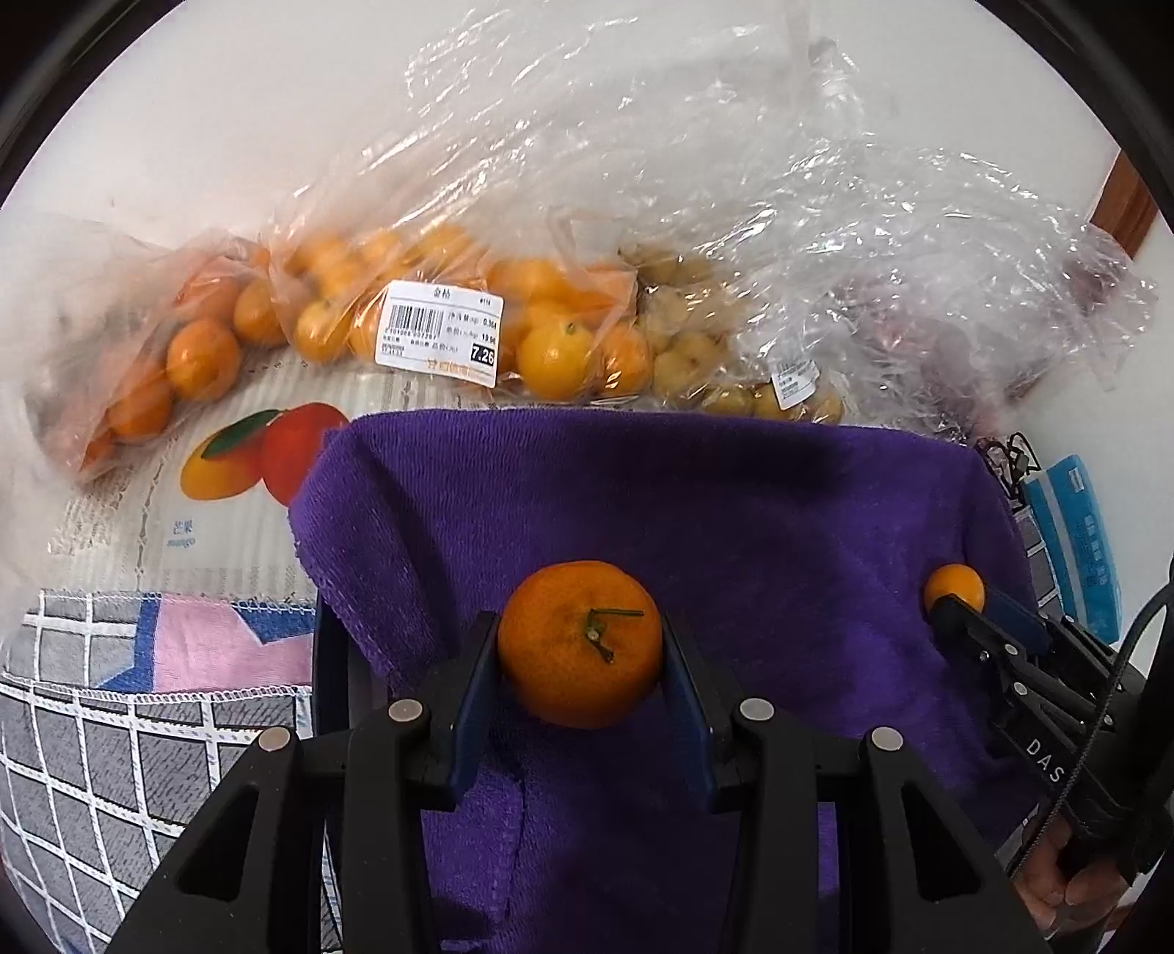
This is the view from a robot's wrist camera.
1. Which of the image's two halves, right or left, should you print if you want the part of the purple towel @ (797, 544) out of the print?
left
2. After exchanging the two side halves of this picture, would the right half contain the part of the purple towel @ (797, 544)?
no
